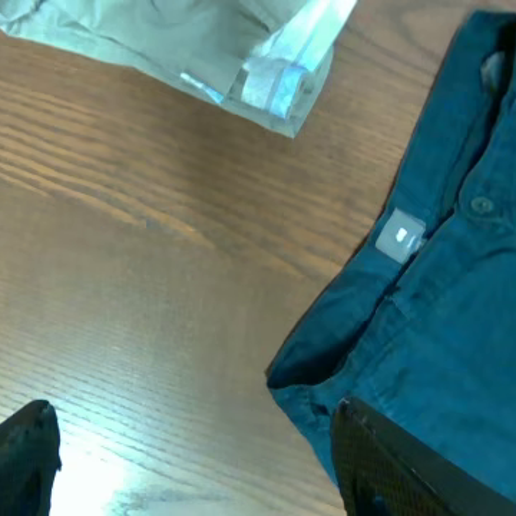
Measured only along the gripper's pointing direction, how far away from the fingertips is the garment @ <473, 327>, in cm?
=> Approx. 24.6cm.
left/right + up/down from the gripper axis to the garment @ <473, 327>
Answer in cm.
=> Right: 22.9cm; down: 14.6cm.
